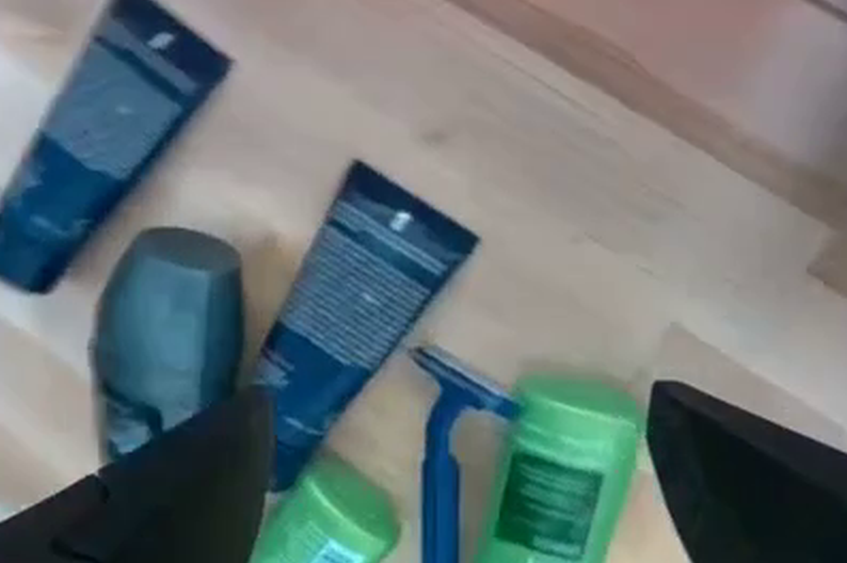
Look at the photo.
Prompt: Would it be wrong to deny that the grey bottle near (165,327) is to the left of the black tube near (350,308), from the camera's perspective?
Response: Yes

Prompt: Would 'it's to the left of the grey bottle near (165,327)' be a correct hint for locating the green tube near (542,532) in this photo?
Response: No

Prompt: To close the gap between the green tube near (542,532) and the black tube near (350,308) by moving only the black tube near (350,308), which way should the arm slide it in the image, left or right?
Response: Right

